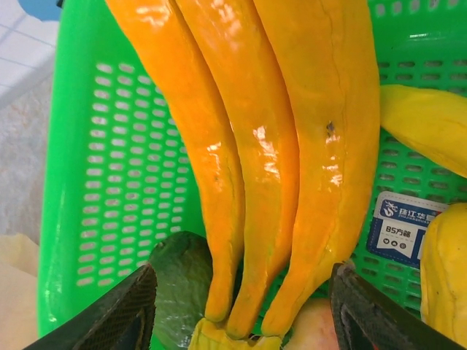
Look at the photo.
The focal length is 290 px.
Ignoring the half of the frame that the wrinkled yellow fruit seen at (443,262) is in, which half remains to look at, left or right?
Left.
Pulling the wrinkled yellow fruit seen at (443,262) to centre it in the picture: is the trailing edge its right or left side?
Right.
